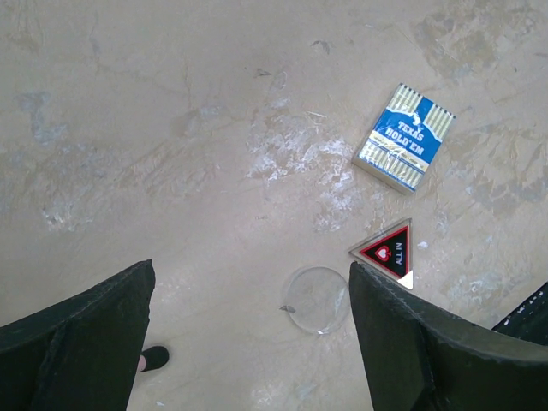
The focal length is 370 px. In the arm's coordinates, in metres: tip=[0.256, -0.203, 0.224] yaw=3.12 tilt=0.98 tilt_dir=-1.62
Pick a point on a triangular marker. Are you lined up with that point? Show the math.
Triangular marker: at (382, 252)
Spot straight below the gripper: (252, 264)
Gap right in the picture ≈ 0.127 m
Gap up in the picture ≈ 0.013 m
Picture right, in the arm's axes = (cos(yaw), sin(yaw)) = (cos(3.12), sin(3.12)) = (-1.000, 0.022)
Picture up, in the arm's axes = (-sin(yaw), cos(yaw)) = (-0.022, -1.000)
Move = gap right · picture right + gap up · picture up = 0.127 · (-1.000, 0.022) + 0.013 · (-0.022, -1.000) = (-0.127, -0.010) m
Target = tip + move = (0.256, -0.203) + (-0.127, -0.010) = (0.129, -0.213) m
Distance to move = √((-0.127)² + (-0.010)²) = 0.127 m
Lined up (within 0.02 m)? 0.127 ≥ 0.02, so no
